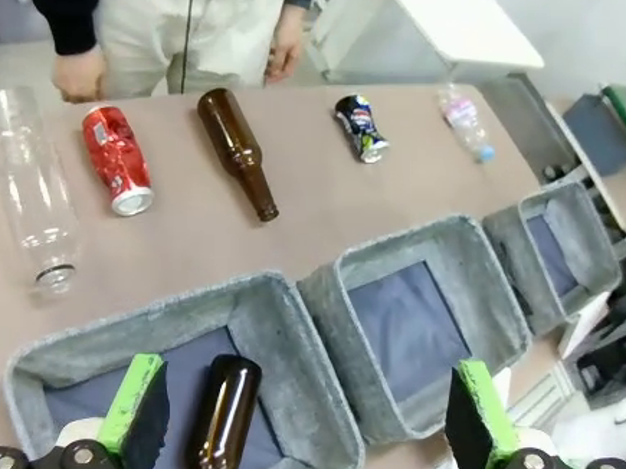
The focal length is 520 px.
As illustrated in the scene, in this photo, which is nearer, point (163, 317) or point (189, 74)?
point (163, 317)

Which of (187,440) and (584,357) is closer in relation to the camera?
(187,440)

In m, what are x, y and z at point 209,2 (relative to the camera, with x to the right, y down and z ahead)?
(-0.151, -0.351, 0.724)

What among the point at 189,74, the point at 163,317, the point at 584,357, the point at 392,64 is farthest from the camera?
the point at 392,64

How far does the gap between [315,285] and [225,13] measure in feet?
1.497

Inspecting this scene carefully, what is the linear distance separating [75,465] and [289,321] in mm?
421

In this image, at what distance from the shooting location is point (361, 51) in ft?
7.586

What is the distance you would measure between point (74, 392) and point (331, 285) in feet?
0.944

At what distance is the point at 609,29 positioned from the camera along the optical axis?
3134 mm

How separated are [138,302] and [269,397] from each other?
175 millimetres

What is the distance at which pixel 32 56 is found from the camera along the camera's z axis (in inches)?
65.52

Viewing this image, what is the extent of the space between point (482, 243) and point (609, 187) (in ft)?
4.481

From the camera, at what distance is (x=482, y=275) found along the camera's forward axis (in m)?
0.729

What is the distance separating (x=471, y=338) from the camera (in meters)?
0.739

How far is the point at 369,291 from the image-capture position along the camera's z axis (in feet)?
2.277

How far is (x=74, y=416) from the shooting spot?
1.448 feet

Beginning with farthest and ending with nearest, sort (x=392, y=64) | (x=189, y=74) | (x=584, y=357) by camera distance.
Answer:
(x=392, y=64) → (x=584, y=357) → (x=189, y=74)

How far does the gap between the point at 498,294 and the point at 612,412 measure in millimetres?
423

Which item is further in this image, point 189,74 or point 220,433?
point 189,74

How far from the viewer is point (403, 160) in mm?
883

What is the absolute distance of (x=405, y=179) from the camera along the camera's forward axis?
0.860 metres

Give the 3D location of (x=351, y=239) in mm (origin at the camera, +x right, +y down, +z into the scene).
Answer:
(55, 7, 737)

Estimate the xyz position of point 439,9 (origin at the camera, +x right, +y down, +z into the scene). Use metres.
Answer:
(0.359, -0.622, 1.333)
